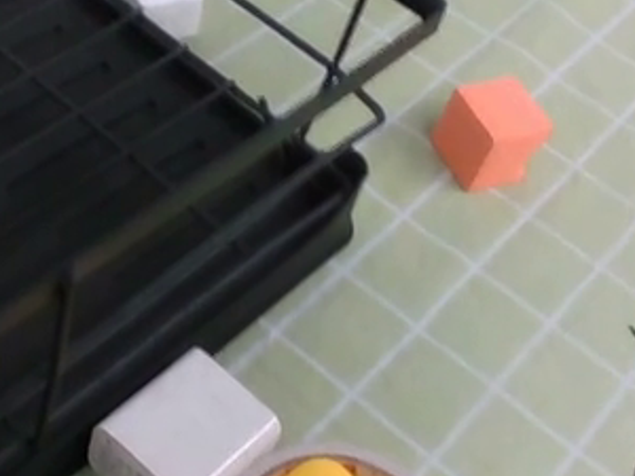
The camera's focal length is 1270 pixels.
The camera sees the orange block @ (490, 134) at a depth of six hundred three millimetres.
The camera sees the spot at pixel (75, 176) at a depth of five hundred forty-three millimetres.
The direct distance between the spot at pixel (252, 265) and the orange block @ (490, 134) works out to one hundred fifty-two millimetres.
